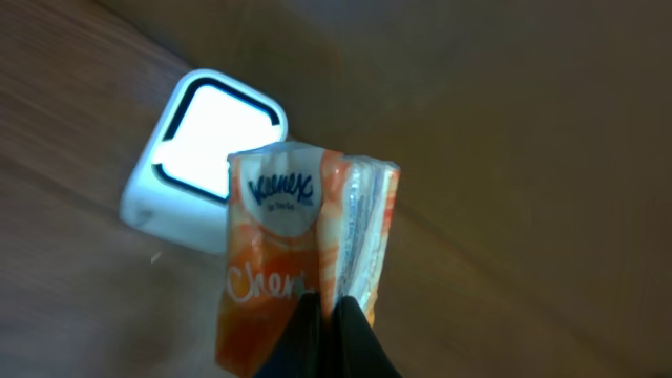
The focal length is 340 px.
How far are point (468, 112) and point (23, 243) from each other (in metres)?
0.35

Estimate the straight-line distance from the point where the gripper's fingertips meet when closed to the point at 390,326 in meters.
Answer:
0.28

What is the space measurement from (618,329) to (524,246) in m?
0.18

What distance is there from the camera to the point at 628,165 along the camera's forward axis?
0.857 feet

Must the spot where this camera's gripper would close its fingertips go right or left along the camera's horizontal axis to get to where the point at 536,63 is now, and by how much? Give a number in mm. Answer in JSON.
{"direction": "right", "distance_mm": 139}

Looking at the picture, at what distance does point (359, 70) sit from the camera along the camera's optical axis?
29.5 cm

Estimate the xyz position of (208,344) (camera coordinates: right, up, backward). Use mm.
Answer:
(-99, -125, -269)

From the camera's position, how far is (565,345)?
43.4 centimetres

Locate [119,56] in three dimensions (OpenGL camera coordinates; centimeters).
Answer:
(-19.8, 12.2, -31.2)

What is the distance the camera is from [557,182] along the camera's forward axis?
0.982 ft

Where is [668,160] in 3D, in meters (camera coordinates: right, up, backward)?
(0.244, 0.020, -0.246)

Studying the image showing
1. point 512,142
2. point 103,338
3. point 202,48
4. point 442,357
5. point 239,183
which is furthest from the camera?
point 442,357

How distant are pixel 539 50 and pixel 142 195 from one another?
0.935 feet

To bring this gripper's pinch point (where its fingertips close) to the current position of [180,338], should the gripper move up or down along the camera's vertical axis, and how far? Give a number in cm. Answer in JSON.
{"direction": "down", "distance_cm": 8.2}

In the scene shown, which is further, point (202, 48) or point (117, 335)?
point (202, 48)

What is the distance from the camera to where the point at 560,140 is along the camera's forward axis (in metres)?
0.27

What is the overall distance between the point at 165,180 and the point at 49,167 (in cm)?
10.6

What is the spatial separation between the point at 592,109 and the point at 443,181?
0.469ft

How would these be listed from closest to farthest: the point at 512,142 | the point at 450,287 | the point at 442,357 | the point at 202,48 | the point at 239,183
the point at 239,183 < the point at 512,142 < the point at 202,48 < the point at 442,357 < the point at 450,287

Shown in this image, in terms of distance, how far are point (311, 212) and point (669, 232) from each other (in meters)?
0.36

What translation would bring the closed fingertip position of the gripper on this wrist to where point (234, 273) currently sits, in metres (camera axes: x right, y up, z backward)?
(-0.030, 0.008, -0.010)

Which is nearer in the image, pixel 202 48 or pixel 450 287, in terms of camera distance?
pixel 202 48

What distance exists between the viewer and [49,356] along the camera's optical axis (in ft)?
0.74

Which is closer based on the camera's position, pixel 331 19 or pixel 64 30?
pixel 331 19

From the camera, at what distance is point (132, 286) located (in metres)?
0.26

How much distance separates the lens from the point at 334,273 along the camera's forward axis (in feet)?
0.29

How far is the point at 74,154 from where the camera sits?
26.9cm
